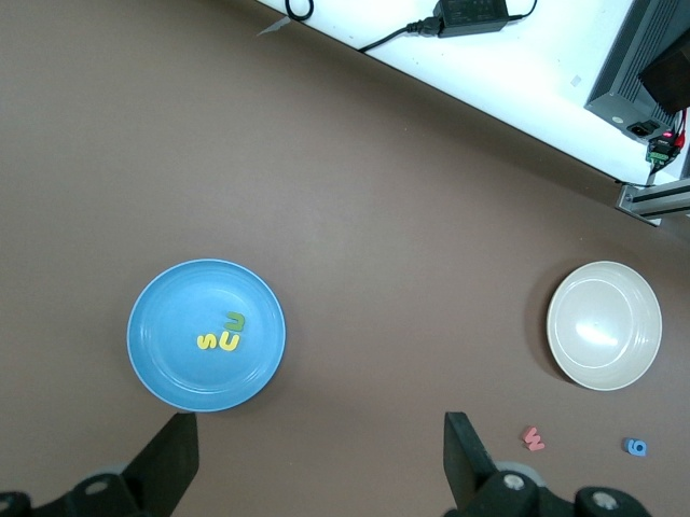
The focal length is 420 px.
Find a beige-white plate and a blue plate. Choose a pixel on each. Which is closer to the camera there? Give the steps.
Beige-white plate: at (588, 361), depth ≈ 64.9 cm
Blue plate: at (178, 371), depth ≈ 55.0 cm
Depths: 55.0 < 64.9
Answer: blue plate
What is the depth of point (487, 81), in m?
0.648
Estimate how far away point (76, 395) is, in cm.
53.6
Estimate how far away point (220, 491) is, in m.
0.560
